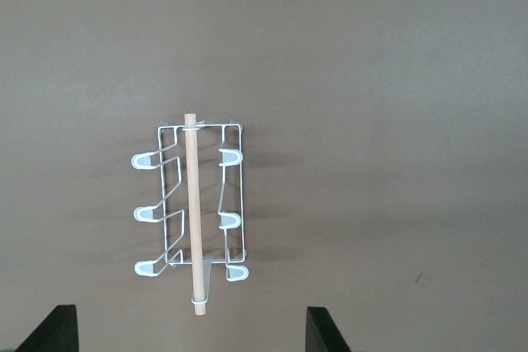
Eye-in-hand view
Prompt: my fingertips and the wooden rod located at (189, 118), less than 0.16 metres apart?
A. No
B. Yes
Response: A

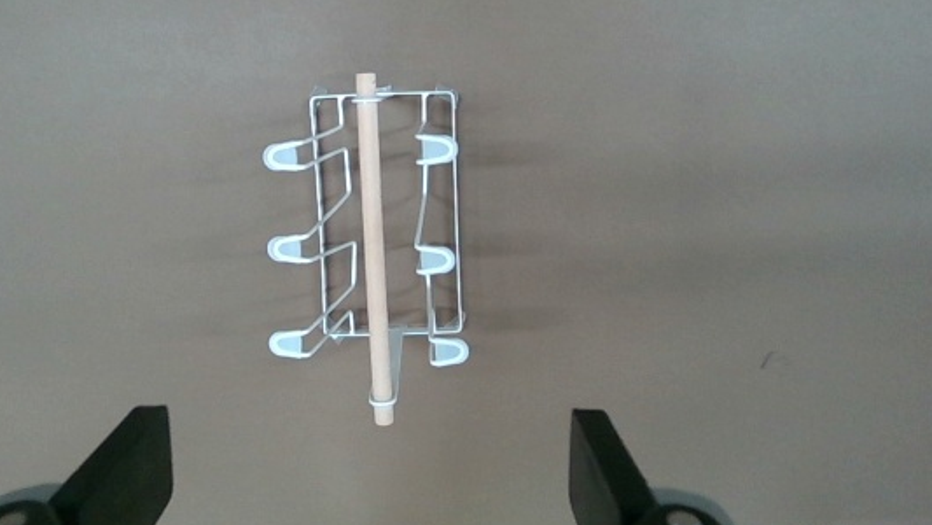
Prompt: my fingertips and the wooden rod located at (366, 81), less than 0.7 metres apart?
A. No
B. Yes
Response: B

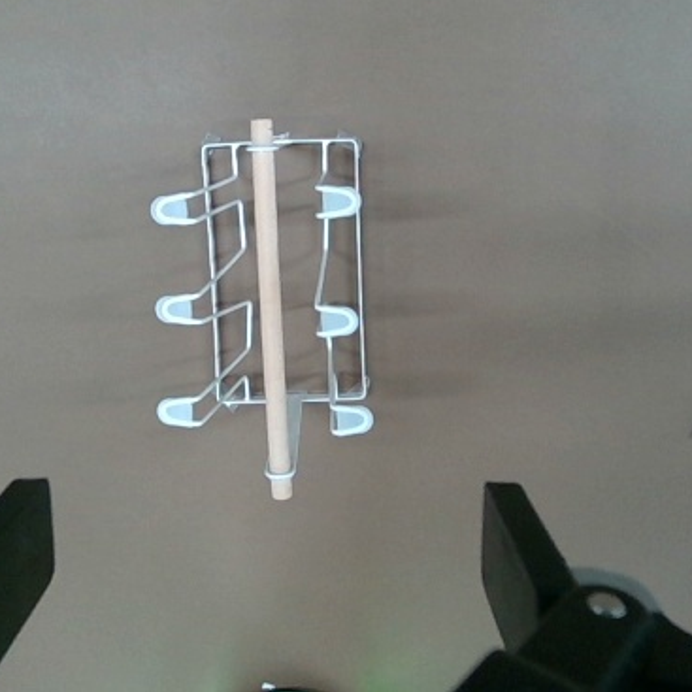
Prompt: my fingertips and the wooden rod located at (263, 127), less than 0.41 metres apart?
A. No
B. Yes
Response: B

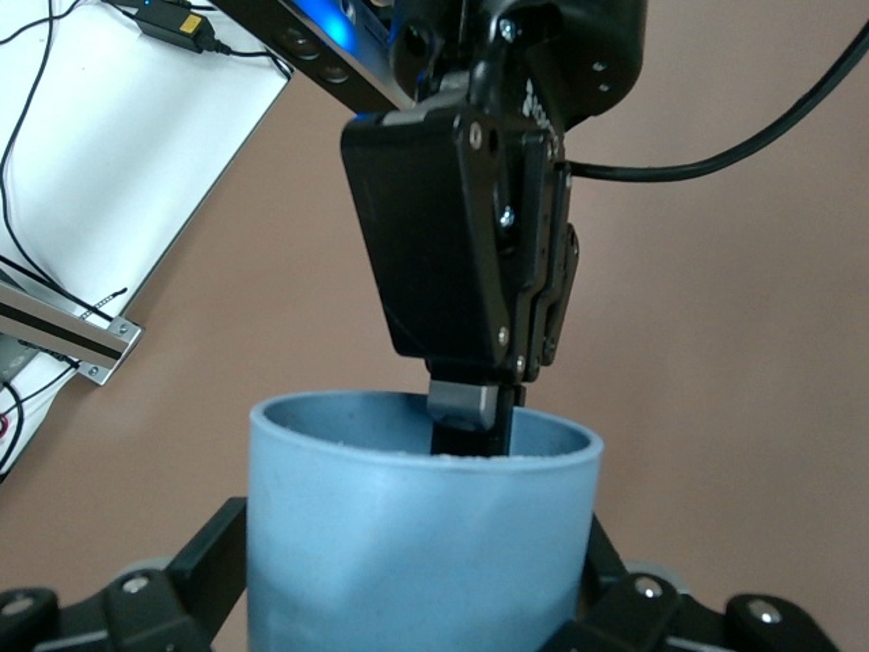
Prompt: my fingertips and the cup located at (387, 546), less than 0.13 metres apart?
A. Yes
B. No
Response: A

